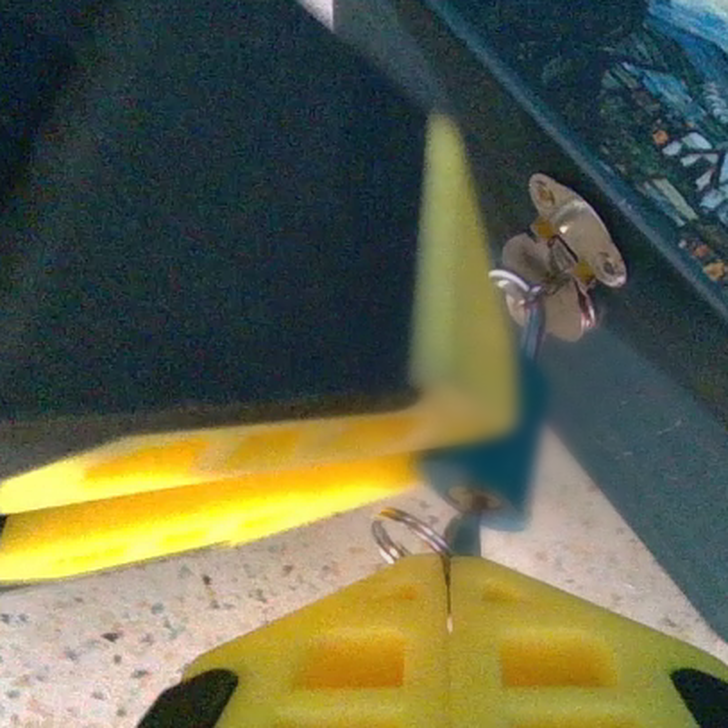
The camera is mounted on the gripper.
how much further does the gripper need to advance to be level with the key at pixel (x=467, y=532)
1.6 cm.
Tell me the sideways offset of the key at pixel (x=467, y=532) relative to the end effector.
0.3 cm right.
